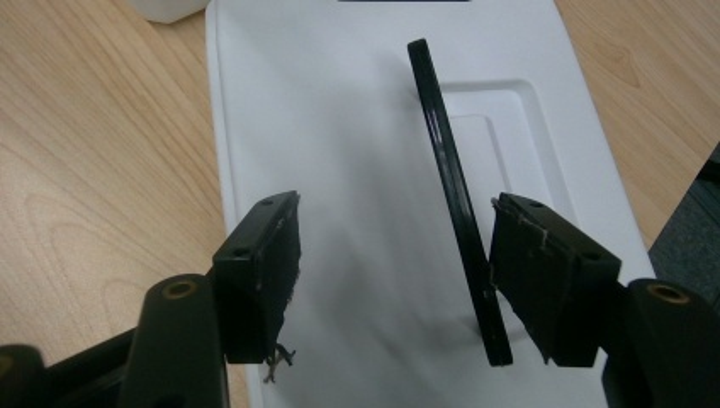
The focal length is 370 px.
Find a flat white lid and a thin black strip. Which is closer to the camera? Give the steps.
Flat white lid: at (340, 128), depth ≈ 15.3 cm
Thin black strip: at (450, 187), depth ≈ 11.7 cm
Depths: 11.7 < 15.3
Answer: thin black strip
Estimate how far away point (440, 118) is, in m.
0.133
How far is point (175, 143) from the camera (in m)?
0.158
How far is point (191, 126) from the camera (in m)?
0.162
